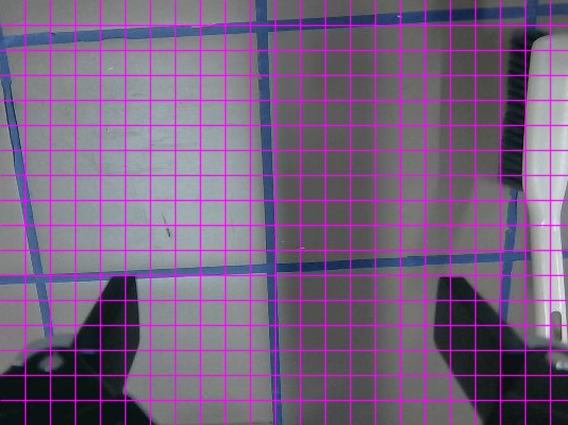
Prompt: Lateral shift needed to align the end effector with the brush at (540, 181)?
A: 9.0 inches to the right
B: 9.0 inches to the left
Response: A

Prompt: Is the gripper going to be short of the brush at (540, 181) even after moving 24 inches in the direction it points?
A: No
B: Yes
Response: A

